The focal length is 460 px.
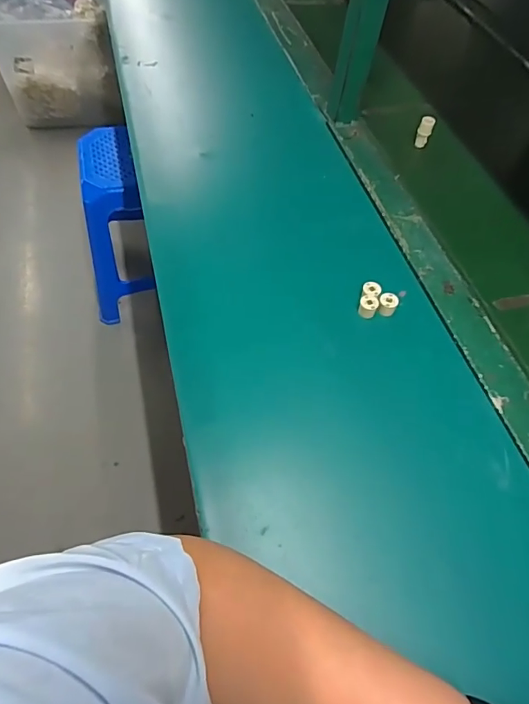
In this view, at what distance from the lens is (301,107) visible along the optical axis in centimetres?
73.4

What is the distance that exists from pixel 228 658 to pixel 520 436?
0.331 m

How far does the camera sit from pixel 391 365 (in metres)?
0.495

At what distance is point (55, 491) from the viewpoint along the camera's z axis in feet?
3.577

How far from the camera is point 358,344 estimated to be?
51.1 cm

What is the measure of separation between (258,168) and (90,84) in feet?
4.605

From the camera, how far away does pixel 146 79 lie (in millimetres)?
767

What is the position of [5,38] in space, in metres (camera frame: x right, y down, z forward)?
(-0.923, -1.116, 1.608)

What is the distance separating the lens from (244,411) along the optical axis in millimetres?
468

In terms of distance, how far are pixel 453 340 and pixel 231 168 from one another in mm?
386

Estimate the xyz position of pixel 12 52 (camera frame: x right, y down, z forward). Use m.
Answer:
(-0.909, -1.079, 1.628)

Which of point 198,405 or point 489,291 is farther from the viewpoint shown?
point 489,291

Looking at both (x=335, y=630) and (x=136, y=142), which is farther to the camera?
(x=136, y=142)

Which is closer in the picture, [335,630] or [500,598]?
[335,630]

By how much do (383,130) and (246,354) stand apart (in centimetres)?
46.0

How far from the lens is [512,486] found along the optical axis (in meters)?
0.425

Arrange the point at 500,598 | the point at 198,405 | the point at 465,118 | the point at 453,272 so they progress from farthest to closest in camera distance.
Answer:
the point at 465,118
the point at 453,272
the point at 198,405
the point at 500,598

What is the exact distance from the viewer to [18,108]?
1.661 metres

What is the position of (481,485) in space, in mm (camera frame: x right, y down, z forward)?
(196, 121, 425)

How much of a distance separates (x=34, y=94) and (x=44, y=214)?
43.5 centimetres

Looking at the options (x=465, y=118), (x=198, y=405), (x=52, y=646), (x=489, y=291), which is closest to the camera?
(x=52, y=646)

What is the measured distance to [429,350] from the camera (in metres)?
0.503

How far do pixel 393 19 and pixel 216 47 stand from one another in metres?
0.505
